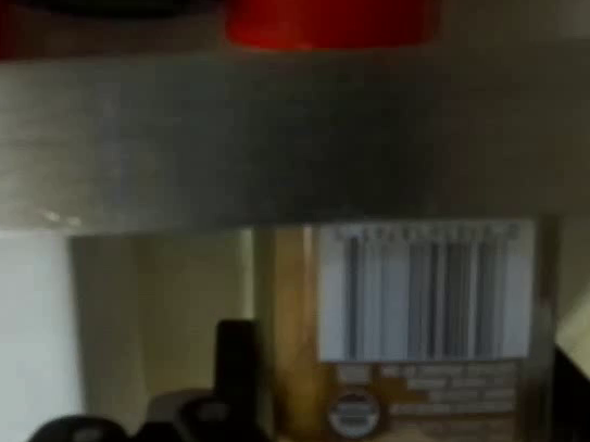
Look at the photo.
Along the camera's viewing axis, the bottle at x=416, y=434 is 13 cm out.
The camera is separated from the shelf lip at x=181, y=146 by 12 cm.
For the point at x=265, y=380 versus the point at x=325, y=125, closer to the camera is the point at x=325, y=125.
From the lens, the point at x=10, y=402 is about 14 cm away.
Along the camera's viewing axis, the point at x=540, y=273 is 13 cm out.
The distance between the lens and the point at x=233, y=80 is 12 cm.
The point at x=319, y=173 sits 12 cm from the camera.
